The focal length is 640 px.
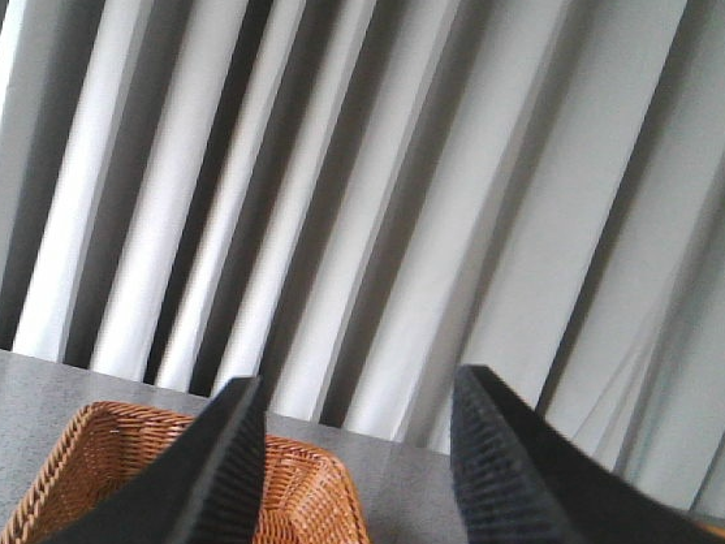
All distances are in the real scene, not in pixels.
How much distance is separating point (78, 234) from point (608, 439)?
779mm

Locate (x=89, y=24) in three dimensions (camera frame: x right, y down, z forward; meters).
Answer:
(-0.319, -0.290, 0.746)

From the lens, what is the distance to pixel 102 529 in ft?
0.233

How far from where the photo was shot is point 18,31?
679 mm

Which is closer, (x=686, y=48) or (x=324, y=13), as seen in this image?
(x=324, y=13)

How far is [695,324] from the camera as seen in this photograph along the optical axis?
0.968 m

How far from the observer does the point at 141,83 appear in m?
0.752

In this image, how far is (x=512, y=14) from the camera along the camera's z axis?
2.532ft

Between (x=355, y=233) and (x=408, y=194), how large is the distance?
90 mm

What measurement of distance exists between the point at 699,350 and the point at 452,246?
445mm

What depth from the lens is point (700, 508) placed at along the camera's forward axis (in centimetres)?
101.5

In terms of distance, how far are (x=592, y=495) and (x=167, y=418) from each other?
565 mm

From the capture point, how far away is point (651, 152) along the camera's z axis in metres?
0.875

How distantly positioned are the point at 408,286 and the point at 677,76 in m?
0.461

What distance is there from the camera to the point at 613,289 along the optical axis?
0.910 meters

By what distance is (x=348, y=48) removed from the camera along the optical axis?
75.7 cm

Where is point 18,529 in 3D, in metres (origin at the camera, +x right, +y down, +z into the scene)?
(-0.207, 0.155, 0.396)

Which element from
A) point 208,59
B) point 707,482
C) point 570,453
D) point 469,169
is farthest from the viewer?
point 707,482

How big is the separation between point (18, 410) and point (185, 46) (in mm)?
432

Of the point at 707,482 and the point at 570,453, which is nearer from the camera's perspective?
the point at 570,453

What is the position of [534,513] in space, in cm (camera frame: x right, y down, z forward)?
(2.0, 2.9, 7.7)

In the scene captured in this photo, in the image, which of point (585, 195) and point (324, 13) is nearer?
point (324, 13)

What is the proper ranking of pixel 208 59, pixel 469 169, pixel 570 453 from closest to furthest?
pixel 570 453 → pixel 208 59 → pixel 469 169
